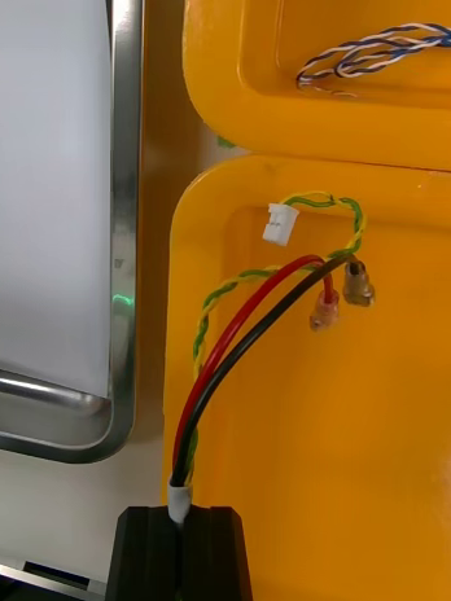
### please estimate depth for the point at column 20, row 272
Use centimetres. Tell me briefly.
The camera is 24.2 cm from the point at column 20, row 272.

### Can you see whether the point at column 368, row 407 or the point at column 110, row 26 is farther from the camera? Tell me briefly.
The point at column 368, row 407 is further.

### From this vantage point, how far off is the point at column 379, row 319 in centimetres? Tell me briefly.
Approximately 22.5 cm.

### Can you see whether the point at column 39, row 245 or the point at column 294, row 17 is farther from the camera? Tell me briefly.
The farther one is the point at column 39, row 245.

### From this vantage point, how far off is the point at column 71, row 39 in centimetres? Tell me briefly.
The point at column 71, row 39 sits about 19.2 cm away.

